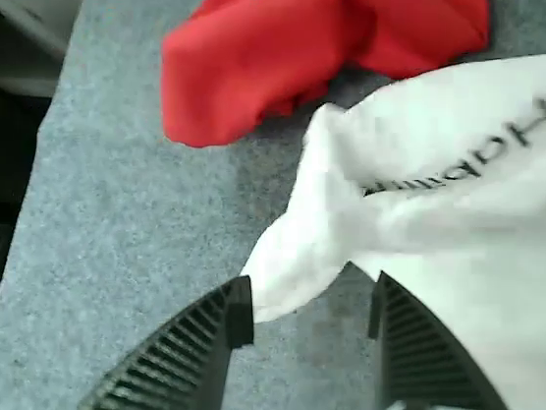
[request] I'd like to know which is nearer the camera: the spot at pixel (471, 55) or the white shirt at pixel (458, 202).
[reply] The white shirt at pixel (458, 202).
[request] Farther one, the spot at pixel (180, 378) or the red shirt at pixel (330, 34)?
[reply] The red shirt at pixel (330, 34).
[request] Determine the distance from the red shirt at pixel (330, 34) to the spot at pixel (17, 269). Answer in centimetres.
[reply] 33.6 cm.
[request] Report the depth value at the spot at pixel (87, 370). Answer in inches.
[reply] 13.3 in.
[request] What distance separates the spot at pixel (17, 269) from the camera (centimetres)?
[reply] 39.3 cm.
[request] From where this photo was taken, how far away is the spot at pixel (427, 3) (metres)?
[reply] 0.227 m.
